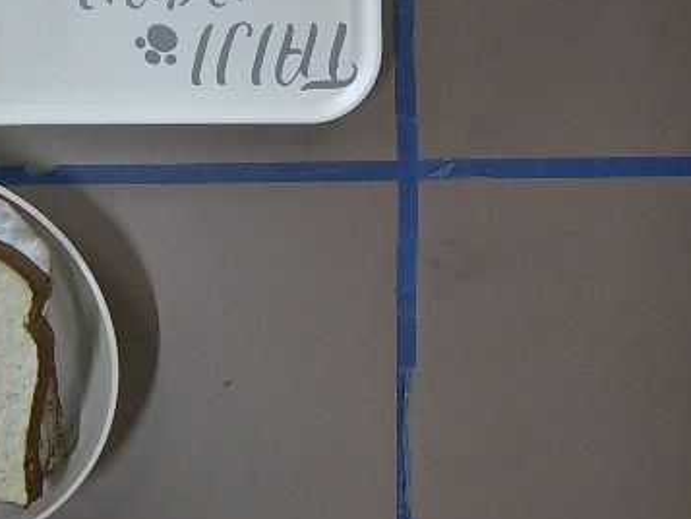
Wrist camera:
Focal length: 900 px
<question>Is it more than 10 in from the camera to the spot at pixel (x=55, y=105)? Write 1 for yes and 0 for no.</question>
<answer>1</answer>
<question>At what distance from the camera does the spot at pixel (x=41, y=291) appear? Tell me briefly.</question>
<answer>The camera is 16.4 in from the spot at pixel (x=41, y=291).</answer>
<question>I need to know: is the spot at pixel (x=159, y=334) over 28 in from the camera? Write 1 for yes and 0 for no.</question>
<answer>0</answer>
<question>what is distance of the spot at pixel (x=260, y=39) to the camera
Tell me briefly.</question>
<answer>The depth is 17.1 in.</answer>
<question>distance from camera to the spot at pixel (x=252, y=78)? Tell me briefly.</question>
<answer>About 17.2 in.</answer>
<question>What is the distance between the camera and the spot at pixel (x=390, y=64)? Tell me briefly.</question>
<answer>I'd say 17.2 in.</answer>
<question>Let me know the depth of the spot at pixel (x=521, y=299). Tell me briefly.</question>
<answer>Looks like 17.9 in.</answer>
